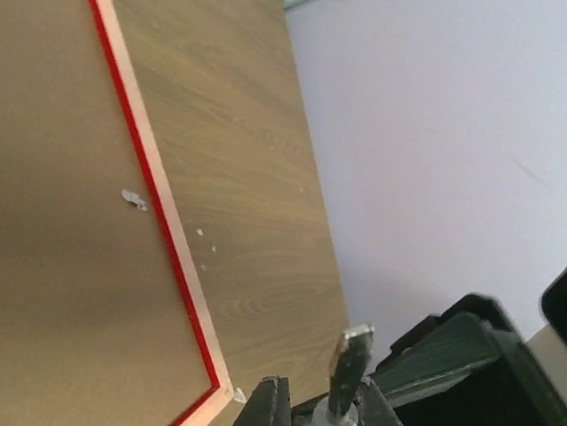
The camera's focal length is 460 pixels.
(1) How far from the camera would you say the point at column 371, row 40 is? [cm]
Solution: 78.1
(2) Find the depth of the point at column 124, row 35. [cm]
Solution: 38.5
(3) Of the point at column 471, row 317 and the point at column 218, row 211, which lies nearer to the camera?
Solution: point at column 471, row 317
(4) Calculate the distance from the point at column 251, row 35 to the point at column 124, row 35. [cm]
Solution: 27.5
